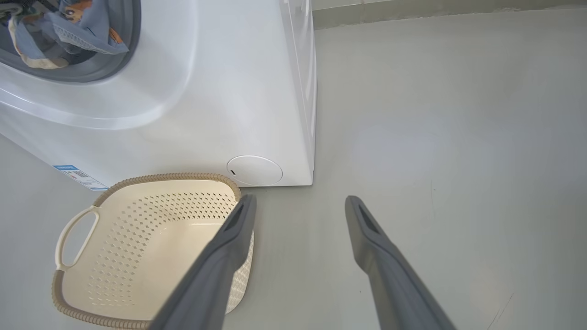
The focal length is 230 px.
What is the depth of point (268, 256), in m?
0.390
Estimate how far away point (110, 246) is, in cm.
37.5
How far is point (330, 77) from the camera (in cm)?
64.8
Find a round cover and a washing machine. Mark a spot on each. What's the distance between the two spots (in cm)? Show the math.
Round cover: at (254, 170), depth ~ 41.3 cm
Washing machine: at (220, 91), depth ~ 27.6 cm
Difference across the image ~ 10.2 cm
Depth difference = 41.3 - 27.6 = 13.7 cm
Straight-line distance = sqrt(difference across the image**2 + depth difference**2) = sqrt(10.2**2 + 13.7**2) = 17.1 cm
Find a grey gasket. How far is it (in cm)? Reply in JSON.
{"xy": [133, 32], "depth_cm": 24.2}
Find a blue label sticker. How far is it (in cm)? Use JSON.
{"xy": [75, 176], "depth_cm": 48.3}
